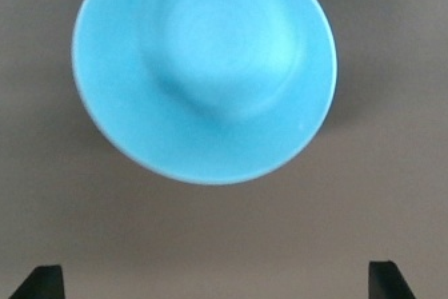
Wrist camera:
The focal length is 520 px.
What is the projected distance from the fingertips to the blue bowl at column 204, row 56 along the approach direction?
About 11.7 centimetres.
Does the extended centerline of the gripper come within 2.9 centimetres of the blue bowl at column 204, row 56? Return a boolean.
False
